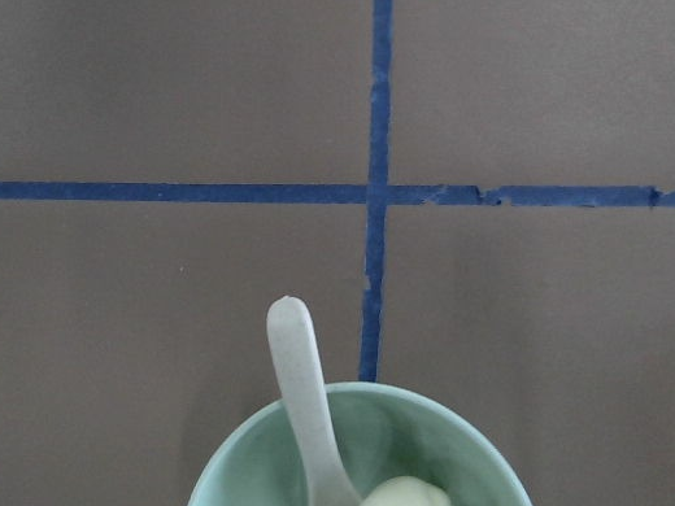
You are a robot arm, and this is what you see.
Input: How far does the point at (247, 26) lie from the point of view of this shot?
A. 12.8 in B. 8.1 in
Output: A. 12.8 in
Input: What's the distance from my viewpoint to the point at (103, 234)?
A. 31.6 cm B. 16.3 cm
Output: A. 31.6 cm
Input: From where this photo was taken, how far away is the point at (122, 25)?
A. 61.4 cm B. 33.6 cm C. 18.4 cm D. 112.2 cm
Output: B. 33.6 cm
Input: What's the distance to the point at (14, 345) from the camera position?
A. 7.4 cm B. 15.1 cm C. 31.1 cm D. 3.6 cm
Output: C. 31.1 cm
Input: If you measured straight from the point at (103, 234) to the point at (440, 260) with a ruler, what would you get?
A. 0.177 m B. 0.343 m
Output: A. 0.177 m
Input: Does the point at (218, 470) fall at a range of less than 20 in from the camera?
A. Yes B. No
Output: A. Yes
